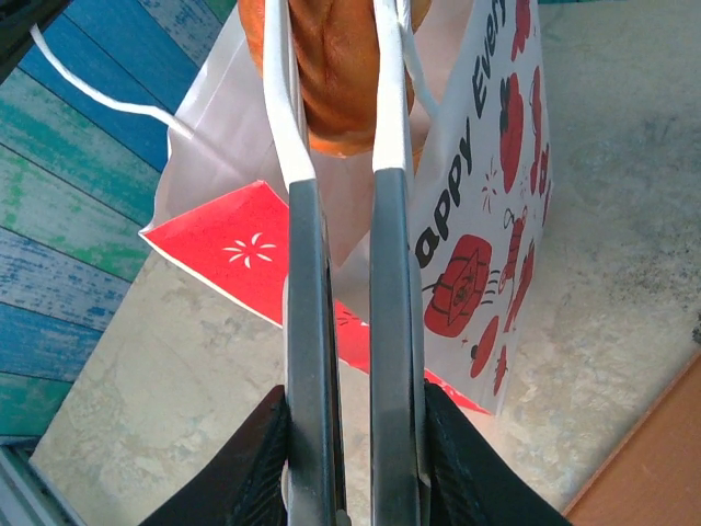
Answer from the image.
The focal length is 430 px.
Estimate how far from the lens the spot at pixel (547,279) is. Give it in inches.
13.8 in
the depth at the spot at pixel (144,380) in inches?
19.4 in
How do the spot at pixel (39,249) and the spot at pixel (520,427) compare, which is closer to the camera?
the spot at pixel (520,427)
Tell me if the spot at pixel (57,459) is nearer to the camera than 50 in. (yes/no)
yes
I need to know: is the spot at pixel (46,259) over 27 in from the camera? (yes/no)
no
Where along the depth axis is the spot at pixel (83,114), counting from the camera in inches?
20.8 in
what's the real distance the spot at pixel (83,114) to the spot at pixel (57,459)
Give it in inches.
16.4 in
